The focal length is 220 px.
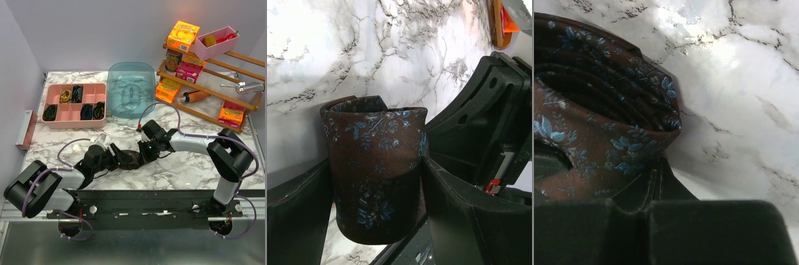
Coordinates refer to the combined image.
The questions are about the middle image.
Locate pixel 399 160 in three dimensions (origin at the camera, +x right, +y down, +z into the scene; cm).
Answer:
(0.0, 1.5, 11.5)

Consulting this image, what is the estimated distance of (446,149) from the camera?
0.617 ft

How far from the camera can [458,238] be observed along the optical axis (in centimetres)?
7.4

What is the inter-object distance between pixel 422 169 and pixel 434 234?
0.039 m

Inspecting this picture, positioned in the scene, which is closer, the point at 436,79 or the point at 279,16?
the point at 279,16

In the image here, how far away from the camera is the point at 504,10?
1.608 ft

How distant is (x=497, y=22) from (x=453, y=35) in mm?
255

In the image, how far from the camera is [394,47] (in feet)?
0.639

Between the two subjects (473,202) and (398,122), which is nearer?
(473,202)

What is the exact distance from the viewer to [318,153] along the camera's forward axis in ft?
0.455

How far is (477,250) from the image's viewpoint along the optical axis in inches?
2.46

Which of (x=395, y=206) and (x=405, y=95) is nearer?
(x=395, y=206)

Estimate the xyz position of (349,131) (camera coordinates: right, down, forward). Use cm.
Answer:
(-2.5, 0.0, 10.6)

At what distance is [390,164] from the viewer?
0.369 ft

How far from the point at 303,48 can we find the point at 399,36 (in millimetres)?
106

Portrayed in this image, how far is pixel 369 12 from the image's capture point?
6.30 inches

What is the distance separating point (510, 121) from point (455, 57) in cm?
22.2

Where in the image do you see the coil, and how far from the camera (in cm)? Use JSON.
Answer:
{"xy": [374, 165], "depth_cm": 11.0}
